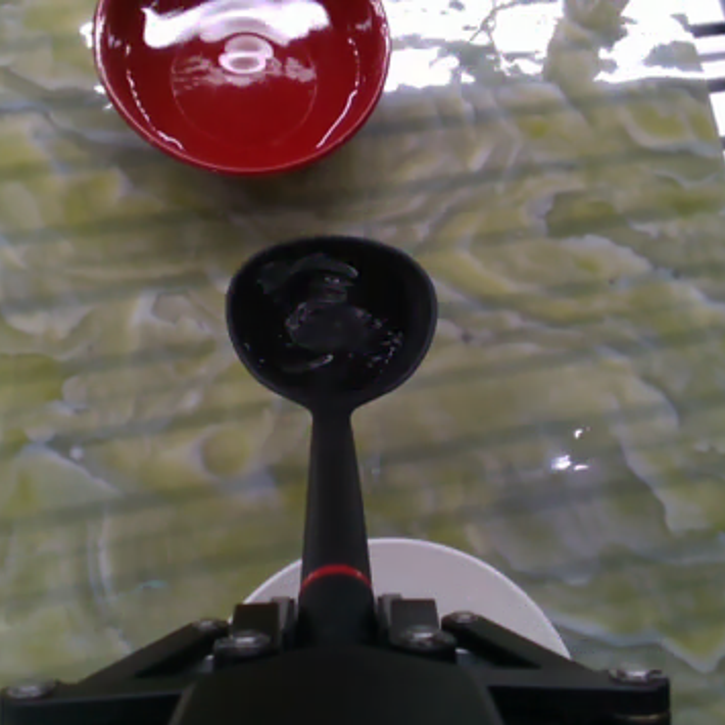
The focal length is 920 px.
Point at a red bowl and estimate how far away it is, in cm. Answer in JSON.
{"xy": [239, 78], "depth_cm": 54.9}
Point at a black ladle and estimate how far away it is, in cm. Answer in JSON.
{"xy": [331, 307], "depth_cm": 29.5}
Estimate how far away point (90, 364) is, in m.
0.51
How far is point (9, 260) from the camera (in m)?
0.52
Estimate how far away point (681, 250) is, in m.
0.57
